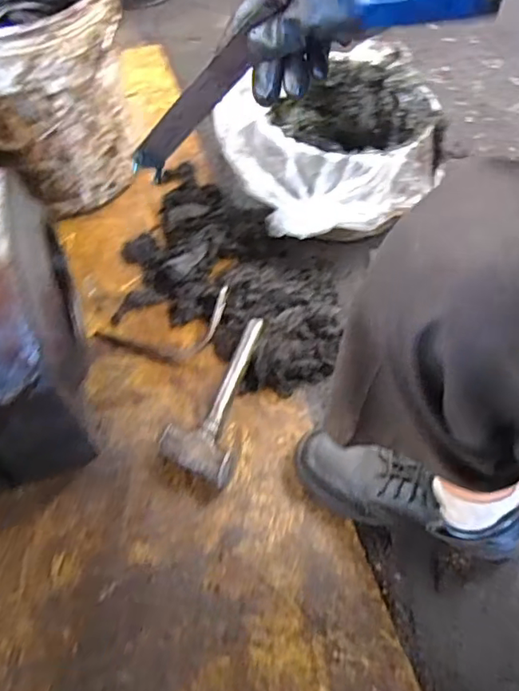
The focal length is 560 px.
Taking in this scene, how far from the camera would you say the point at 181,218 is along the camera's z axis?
3.048ft

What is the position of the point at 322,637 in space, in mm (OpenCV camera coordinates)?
(70, 307, 651)

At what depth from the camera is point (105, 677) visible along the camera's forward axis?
2.106ft

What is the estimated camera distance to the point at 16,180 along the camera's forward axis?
0.64 m

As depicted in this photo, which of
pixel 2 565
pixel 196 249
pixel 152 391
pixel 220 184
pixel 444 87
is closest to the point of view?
pixel 2 565

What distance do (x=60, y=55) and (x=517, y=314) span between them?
0.71 meters

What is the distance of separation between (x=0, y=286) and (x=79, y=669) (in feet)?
1.33

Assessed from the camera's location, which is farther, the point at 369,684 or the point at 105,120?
the point at 105,120

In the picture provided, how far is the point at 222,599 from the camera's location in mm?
674

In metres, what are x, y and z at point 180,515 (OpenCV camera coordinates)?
(-0.094, 0.200, 0.719)

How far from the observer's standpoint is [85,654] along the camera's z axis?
2.140 feet

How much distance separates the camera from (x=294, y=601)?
2.200ft

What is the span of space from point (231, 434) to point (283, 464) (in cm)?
8.1

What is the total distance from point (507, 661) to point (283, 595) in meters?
0.25

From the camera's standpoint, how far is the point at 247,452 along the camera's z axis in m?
0.75

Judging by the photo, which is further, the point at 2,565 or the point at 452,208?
the point at 2,565

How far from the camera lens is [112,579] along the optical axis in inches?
27.01

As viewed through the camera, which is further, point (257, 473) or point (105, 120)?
point (105, 120)

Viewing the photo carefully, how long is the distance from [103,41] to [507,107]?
0.88 metres

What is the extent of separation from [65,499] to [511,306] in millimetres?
631

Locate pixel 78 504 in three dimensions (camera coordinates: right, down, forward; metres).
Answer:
(-0.220, 0.189, 0.736)

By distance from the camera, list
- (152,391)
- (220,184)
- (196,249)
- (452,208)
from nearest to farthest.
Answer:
(452,208) → (152,391) → (196,249) → (220,184)

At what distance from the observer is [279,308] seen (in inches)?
33.01
